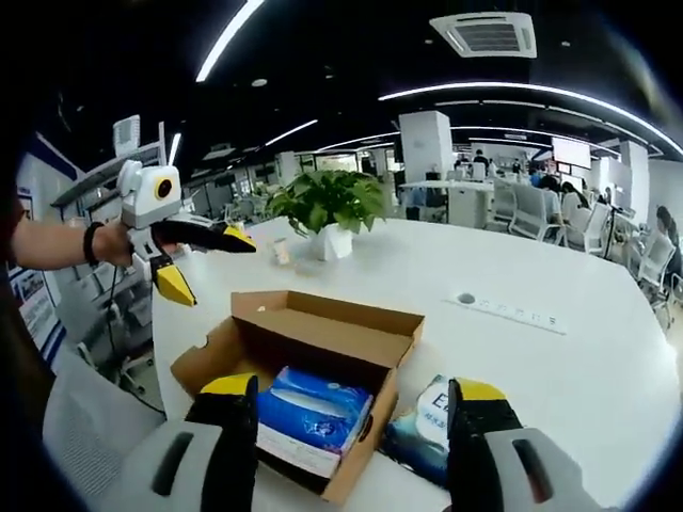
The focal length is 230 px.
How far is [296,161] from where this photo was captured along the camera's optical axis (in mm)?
5757

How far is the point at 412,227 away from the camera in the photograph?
1004 mm

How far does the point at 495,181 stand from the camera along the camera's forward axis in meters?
2.240

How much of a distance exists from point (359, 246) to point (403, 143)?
5291 mm

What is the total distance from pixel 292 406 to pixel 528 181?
5.634m

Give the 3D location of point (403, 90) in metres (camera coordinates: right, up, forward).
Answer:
(0.950, 3.435, 3.053)

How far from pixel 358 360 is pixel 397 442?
0.348 feet

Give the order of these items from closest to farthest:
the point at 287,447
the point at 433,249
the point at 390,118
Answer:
the point at 287,447, the point at 433,249, the point at 390,118

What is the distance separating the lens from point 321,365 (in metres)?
0.279

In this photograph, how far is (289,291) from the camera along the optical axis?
484 millimetres

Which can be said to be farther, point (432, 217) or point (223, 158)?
point (223, 158)

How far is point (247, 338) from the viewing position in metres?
0.357

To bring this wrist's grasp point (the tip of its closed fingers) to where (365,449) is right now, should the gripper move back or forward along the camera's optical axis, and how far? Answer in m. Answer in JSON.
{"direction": "forward", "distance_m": 0.042}

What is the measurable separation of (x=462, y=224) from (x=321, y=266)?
2824 millimetres

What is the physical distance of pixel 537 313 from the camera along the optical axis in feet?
1.174

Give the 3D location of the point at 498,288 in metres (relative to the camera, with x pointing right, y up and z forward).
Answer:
(0.355, -0.032, 0.465)

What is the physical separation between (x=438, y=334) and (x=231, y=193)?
265.17 inches

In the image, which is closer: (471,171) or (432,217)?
(432,217)

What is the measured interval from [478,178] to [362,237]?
4.811m

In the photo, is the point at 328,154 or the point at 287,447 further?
the point at 328,154

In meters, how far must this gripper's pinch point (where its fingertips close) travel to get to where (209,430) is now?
0.096

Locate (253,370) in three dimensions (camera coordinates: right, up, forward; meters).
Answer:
(-0.170, -0.164, 0.337)

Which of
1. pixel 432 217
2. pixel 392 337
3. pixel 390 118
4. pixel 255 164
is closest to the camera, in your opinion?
pixel 392 337

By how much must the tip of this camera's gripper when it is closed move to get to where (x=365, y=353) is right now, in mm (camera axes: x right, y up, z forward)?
(5, -40, 135)

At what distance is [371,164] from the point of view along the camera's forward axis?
226.54 inches

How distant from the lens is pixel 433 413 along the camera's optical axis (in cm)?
18.4

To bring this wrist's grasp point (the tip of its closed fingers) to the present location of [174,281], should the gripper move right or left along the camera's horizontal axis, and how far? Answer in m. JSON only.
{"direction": "left", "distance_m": 0.167}
